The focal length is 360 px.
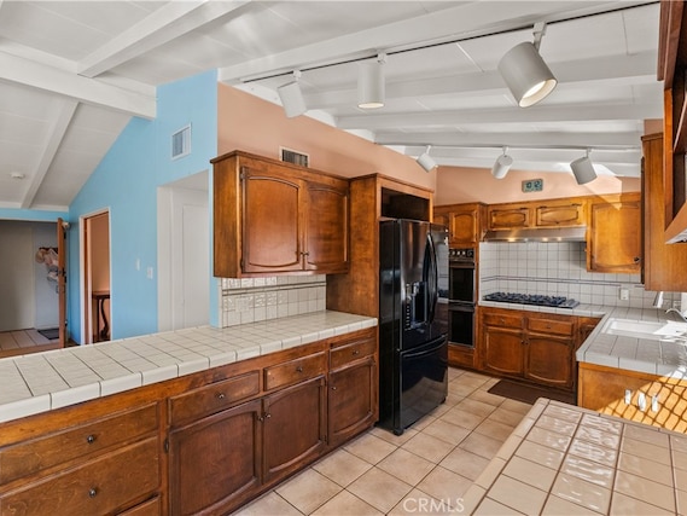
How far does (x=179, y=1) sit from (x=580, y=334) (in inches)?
162

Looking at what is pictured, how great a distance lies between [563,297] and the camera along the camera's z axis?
13.3 feet

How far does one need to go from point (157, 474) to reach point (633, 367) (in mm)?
2433

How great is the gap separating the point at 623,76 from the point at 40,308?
868cm

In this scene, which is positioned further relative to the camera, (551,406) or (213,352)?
(213,352)

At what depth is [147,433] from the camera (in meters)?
1.61

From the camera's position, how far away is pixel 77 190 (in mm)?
4879

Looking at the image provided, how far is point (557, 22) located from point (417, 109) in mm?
1196

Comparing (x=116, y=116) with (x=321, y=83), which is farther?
(x=116, y=116)

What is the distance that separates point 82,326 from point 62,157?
7.41 ft

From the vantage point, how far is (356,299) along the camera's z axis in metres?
3.00

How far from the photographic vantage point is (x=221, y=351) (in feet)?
6.36

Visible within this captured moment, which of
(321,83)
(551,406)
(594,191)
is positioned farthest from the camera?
(594,191)

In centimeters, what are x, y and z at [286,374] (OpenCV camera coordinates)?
(-35, 71, 220)

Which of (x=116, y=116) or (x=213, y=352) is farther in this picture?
(x=116, y=116)

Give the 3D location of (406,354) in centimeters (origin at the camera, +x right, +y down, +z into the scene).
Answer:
(50, 77, 286)

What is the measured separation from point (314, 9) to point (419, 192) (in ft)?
6.44

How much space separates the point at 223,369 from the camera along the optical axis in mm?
1884

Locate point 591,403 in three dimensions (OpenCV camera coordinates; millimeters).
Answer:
(1396, 818, 2044)

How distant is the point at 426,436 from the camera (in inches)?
111

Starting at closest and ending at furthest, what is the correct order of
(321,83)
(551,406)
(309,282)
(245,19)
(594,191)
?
(551,406)
(245,19)
(321,83)
(309,282)
(594,191)

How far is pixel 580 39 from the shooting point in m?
1.70

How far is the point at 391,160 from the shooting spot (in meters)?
4.11
